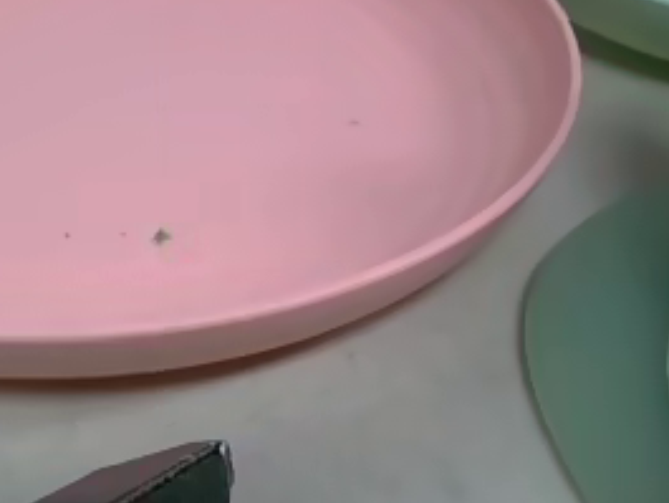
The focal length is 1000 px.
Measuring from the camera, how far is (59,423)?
0.547ft

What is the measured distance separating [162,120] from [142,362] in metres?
0.085

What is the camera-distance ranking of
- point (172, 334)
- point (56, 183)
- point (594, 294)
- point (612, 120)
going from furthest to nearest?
1. point (612, 120)
2. point (56, 183)
3. point (594, 294)
4. point (172, 334)

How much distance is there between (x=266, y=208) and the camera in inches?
8.27

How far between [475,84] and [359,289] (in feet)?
0.302

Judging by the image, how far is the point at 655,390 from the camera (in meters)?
0.169

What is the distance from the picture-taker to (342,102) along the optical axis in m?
0.241

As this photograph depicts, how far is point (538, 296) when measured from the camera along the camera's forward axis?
190mm

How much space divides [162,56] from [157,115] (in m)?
0.023

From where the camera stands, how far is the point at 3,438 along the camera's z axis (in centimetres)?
16.4

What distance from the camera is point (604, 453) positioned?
0.523 ft

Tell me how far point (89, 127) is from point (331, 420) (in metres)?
0.096

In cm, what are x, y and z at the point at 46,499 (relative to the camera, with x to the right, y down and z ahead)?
(-2.3, 2.0, 8.2)

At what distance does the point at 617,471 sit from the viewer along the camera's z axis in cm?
15.6

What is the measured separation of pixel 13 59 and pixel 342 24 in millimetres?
79

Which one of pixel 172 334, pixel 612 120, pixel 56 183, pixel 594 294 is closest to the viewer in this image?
pixel 172 334

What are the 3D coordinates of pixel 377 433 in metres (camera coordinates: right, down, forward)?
(0.007, 0.031, 0.166)

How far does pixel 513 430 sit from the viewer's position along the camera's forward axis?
167 millimetres

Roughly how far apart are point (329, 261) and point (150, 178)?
4.5cm

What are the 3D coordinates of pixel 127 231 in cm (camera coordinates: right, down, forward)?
(-3.9, -0.3, 20.3)

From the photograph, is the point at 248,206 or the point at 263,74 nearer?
the point at 248,206

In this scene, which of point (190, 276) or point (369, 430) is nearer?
point (369, 430)
